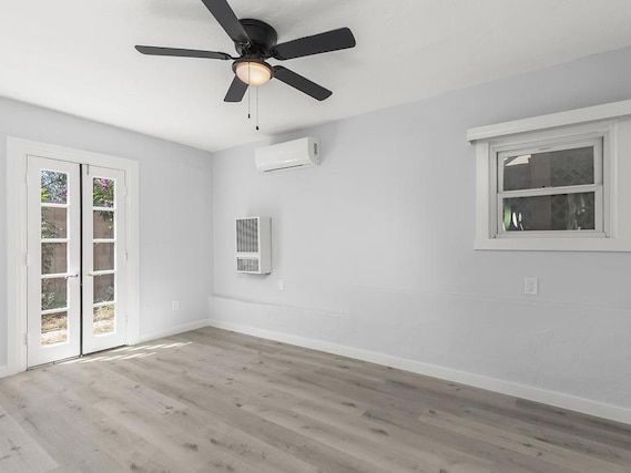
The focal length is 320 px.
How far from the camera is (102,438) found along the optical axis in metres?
2.12

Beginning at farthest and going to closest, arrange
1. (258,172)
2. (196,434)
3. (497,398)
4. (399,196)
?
1. (258,172)
2. (399,196)
3. (497,398)
4. (196,434)

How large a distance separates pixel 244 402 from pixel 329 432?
765 millimetres

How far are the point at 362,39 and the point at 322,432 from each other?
8.56 feet

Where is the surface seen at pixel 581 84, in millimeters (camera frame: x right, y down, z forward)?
(1958, -1117, 2344)

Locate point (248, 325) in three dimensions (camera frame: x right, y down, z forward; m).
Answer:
(-0.88, 1.18, 4.35)

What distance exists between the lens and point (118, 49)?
2.26 metres

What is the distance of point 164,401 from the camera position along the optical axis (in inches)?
102

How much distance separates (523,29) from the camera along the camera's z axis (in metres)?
2.02

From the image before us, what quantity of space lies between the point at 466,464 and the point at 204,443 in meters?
1.55

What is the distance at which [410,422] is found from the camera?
2.23m

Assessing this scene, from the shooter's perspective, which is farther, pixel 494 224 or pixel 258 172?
pixel 258 172

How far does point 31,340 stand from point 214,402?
2.10m

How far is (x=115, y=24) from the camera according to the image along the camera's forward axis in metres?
2.02

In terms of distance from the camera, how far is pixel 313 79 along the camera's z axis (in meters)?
2.70

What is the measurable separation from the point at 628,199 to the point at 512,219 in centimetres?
71

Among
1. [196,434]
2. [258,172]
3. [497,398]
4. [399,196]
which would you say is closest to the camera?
[196,434]

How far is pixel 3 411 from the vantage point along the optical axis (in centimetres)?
246

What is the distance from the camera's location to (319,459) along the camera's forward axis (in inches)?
73.9

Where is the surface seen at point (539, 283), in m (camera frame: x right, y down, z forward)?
(1.74, 0.36, 2.49)

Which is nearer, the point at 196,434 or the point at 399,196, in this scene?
the point at 196,434

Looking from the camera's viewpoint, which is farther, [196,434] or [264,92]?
[264,92]

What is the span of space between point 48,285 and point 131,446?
2.19m
